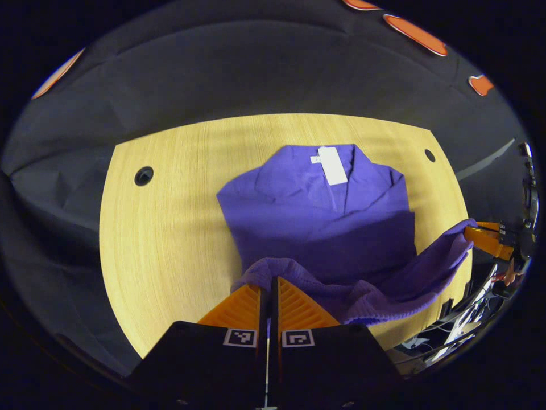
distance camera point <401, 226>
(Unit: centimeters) 34.9cm
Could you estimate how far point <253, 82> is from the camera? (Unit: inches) 9.4in
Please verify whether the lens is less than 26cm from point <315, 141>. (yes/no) no
